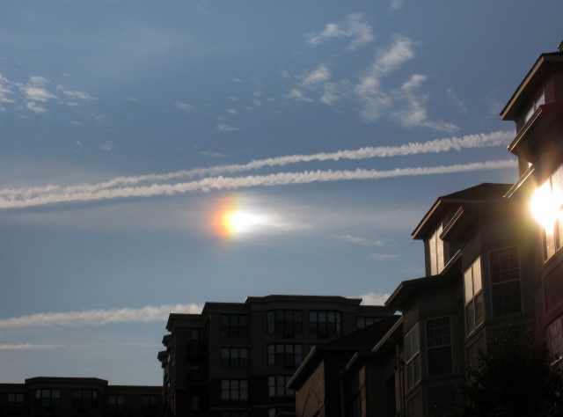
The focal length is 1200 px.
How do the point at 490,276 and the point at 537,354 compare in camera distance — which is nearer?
the point at 537,354

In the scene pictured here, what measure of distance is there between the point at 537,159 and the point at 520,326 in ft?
15.6

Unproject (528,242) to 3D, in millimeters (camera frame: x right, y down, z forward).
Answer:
(6990, 959, 34125)

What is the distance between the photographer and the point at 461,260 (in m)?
38.7

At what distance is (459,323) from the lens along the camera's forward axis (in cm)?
3997

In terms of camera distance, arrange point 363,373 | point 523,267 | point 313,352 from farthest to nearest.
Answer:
point 313,352
point 363,373
point 523,267

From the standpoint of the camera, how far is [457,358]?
39.7 metres

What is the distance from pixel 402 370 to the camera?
151ft

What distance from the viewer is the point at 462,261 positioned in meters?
38.1

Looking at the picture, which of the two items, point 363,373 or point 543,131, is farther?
point 363,373

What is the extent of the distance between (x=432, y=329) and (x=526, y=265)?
7738 millimetres

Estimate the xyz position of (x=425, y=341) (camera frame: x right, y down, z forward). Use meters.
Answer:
(4.92, 4.56, 41.22)

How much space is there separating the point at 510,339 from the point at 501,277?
5.88 metres

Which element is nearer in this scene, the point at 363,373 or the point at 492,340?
the point at 492,340

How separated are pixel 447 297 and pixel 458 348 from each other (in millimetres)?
2079

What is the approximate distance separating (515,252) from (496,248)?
2.54 ft

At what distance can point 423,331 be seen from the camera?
4144 cm

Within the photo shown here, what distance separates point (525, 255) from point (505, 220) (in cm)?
135

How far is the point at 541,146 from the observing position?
106 ft

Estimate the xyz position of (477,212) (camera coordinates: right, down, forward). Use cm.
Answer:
(578, 12, 3559)

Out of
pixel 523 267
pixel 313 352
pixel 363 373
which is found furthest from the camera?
pixel 313 352

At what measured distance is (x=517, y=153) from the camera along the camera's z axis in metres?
33.8

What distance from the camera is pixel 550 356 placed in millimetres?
30031
